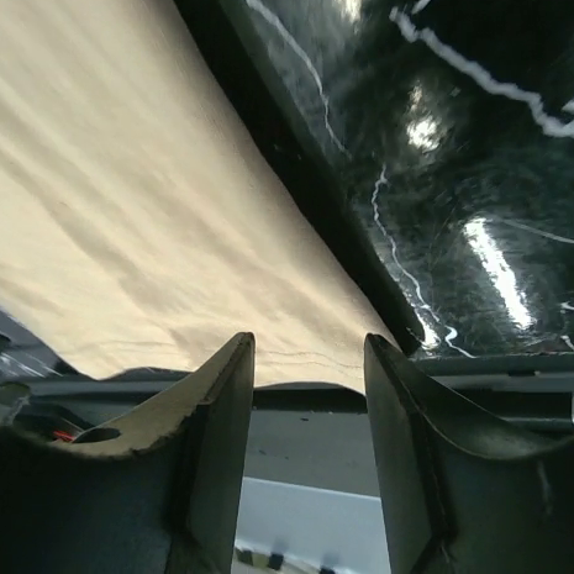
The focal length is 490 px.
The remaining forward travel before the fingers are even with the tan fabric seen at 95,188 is 54 millimetres.
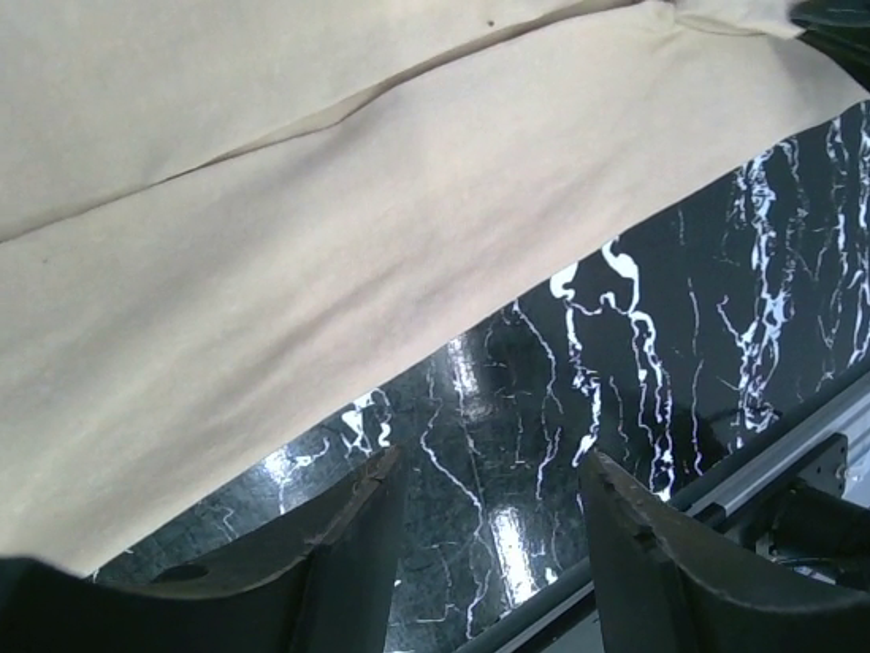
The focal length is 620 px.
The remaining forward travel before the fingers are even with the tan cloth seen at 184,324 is 80 millimetres.
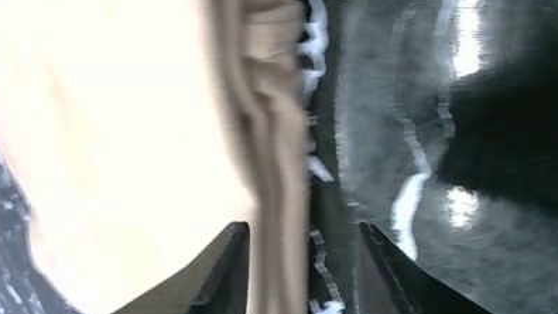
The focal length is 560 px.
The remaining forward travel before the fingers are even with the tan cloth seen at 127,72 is 57 millimetres.
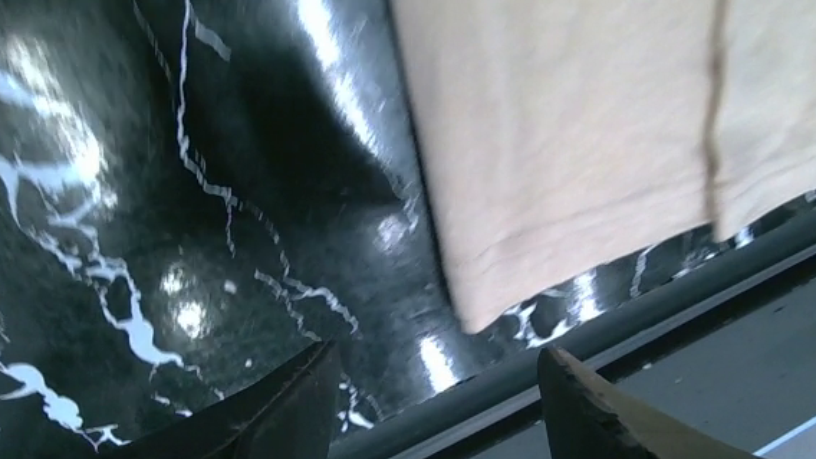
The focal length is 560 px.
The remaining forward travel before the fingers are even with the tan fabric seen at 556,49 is 90 millimetres.
